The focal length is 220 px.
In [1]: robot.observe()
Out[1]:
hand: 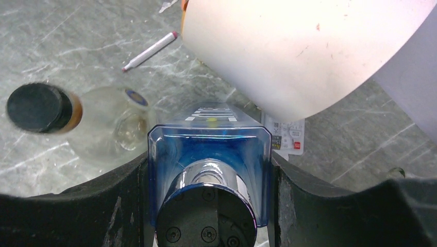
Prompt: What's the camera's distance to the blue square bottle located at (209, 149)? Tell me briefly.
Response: About 10.9 centimeters.

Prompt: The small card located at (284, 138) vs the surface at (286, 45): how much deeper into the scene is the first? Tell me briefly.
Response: Close to 21.0 centimeters.

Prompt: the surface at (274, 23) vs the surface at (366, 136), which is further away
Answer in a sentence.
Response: The surface at (366, 136) is further.

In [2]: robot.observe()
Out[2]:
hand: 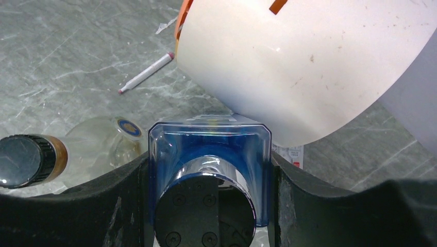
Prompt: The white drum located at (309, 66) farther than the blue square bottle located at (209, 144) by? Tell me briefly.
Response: Approximately 6.1 centimeters.

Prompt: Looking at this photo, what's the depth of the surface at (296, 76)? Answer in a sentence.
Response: It's roughly 18.3 centimeters from the lens.

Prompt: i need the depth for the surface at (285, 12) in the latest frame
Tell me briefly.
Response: Roughly 16.7 centimeters from the viewpoint.

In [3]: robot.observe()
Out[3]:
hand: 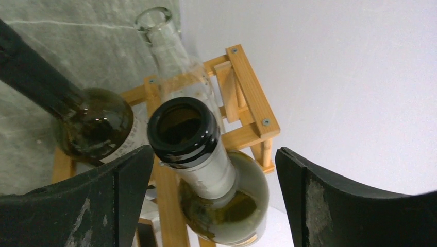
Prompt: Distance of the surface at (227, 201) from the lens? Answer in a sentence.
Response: The camera is 15.5 centimeters from the surface at (227, 201).

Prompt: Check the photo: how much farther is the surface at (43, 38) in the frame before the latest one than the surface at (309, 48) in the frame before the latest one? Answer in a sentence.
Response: It's 19.5 centimeters deeper.

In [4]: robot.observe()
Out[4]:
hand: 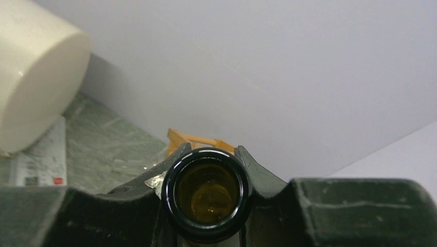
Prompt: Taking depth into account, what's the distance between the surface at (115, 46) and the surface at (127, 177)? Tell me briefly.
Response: Estimated: 29.3 centimeters.

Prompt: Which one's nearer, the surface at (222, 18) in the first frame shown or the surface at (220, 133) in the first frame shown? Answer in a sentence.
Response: That's the surface at (220, 133) in the first frame shown.

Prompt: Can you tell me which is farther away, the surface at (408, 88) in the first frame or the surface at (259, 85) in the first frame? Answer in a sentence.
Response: I think the surface at (408, 88) in the first frame.

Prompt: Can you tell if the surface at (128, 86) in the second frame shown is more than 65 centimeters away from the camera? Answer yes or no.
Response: no

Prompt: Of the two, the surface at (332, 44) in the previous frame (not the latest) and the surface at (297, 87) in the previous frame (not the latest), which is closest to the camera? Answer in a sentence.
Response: It's the surface at (332, 44) in the previous frame (not the latest).

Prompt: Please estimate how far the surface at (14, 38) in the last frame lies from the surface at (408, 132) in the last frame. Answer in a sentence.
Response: It comes to 69.9 centimeters.

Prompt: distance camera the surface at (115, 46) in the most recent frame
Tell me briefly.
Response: 48.6 centimeters.

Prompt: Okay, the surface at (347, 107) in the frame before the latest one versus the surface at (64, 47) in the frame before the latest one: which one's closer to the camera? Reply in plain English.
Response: The surface at (64, 47) in the frame before the latest one.

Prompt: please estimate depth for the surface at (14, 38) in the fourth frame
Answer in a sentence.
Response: It's 28.9 centimeters away.

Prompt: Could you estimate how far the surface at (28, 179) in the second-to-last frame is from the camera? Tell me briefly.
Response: Close to 25.7 centimeters.

